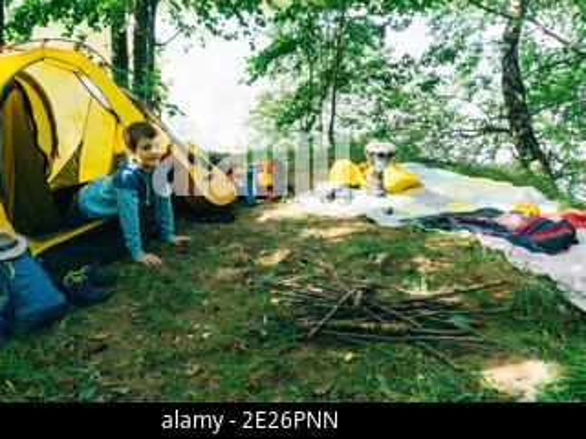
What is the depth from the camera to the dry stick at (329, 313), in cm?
315.3
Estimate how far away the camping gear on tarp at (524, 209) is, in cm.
501.2
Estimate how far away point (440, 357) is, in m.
2.830
